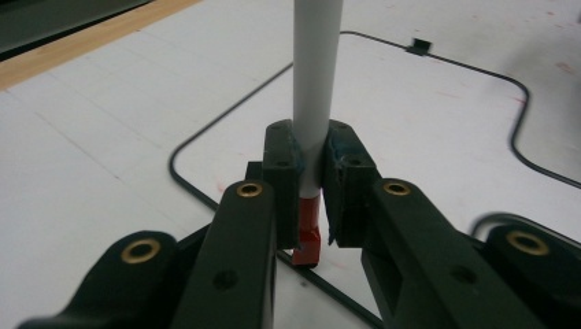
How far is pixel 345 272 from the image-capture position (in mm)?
128

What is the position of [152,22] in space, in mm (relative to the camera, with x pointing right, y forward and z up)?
(-156, 334, 161)

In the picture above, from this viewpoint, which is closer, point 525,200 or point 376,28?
point 525,200

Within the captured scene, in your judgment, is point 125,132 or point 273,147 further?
point 125,132

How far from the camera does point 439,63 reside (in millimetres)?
232

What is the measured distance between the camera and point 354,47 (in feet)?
0.828

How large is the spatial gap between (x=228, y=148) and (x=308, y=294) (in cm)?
9.5

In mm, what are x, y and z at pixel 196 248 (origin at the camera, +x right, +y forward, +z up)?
(-23, 73, -21)

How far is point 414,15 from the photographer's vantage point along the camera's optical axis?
299 mm

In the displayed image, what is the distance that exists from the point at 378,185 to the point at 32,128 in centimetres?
23.5

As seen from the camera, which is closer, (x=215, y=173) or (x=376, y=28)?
(x=215, y=173)

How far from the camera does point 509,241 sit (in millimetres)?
61

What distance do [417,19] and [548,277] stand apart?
0.302 metres

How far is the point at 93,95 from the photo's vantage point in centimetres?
22.3

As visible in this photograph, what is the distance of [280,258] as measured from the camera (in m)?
0.134

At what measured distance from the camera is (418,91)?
0.211m

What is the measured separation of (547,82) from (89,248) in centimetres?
31.4
